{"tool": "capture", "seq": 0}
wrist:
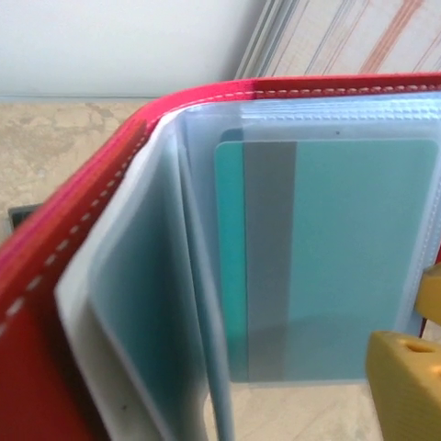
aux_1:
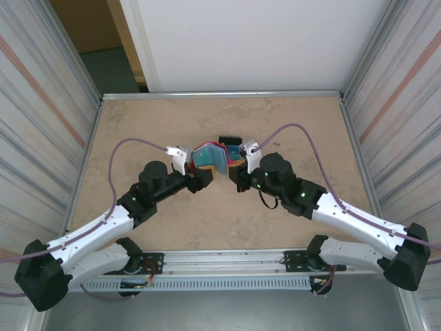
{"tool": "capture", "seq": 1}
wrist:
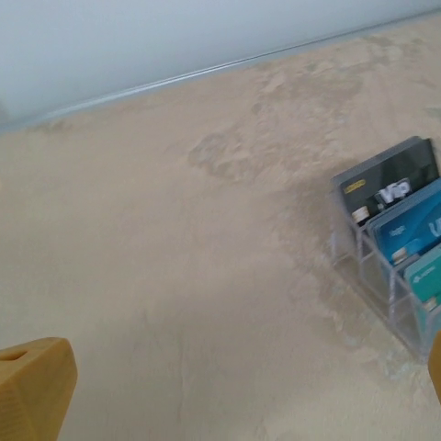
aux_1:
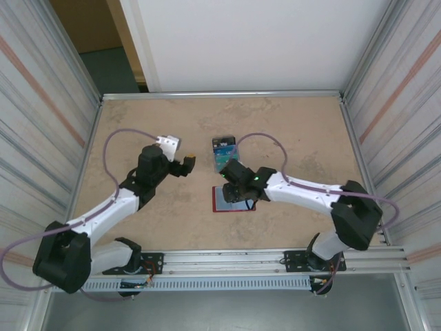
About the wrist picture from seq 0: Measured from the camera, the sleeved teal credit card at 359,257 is 0.106 m away.
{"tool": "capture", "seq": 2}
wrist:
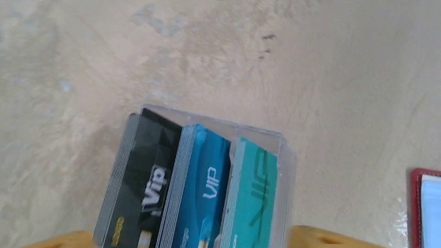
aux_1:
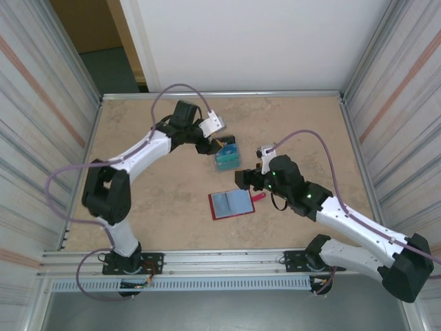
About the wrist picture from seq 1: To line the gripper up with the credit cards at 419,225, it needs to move 0.119 m right.
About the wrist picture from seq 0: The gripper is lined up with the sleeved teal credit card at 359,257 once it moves 0.033 m right and 0.015 m up.
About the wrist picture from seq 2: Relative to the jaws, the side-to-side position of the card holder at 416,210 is 0.169 m right.
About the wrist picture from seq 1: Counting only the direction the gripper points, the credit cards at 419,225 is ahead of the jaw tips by 0.151 m.
